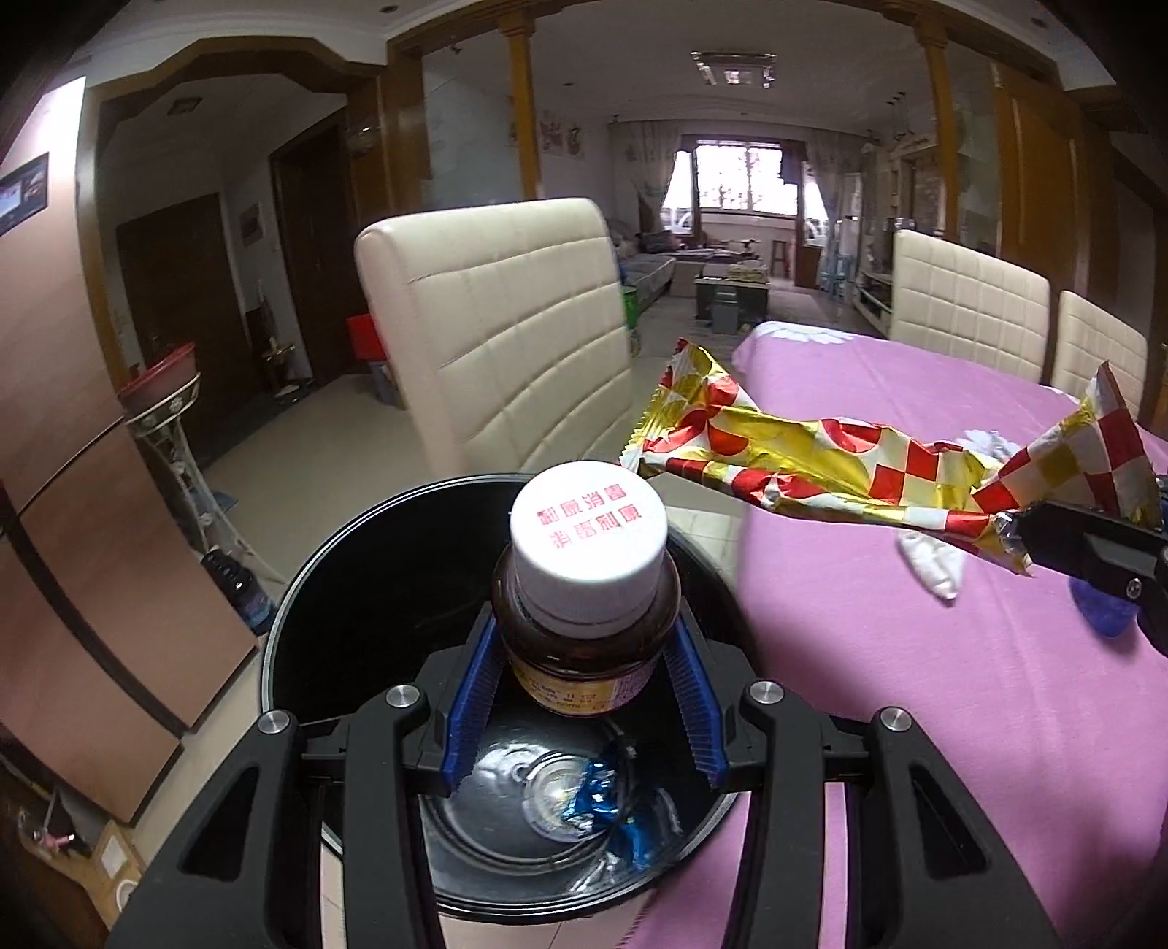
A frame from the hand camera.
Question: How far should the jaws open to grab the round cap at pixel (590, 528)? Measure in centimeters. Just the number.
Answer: 2.6

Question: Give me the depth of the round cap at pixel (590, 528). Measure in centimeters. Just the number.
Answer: 8.0

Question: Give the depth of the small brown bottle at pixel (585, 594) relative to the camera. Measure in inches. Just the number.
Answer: 3.0

